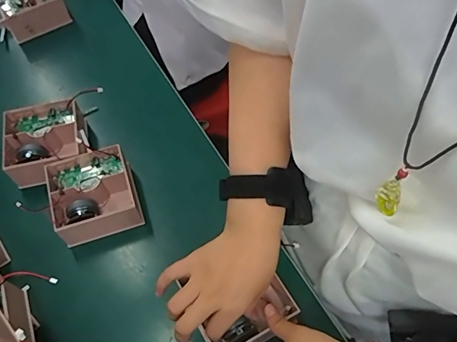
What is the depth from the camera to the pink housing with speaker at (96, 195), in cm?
53.8
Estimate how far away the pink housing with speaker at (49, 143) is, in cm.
57.9
